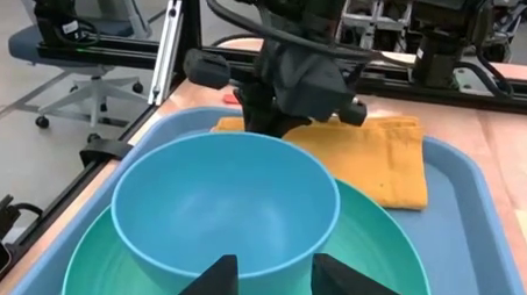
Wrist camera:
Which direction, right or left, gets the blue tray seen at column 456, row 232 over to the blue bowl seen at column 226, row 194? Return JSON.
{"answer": "left"}
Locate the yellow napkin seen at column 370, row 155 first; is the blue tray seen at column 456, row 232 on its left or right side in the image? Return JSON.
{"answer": "right"}
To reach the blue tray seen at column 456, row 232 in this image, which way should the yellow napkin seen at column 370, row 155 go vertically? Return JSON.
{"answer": "down"}
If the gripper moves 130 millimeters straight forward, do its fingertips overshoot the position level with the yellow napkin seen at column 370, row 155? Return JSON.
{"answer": false}
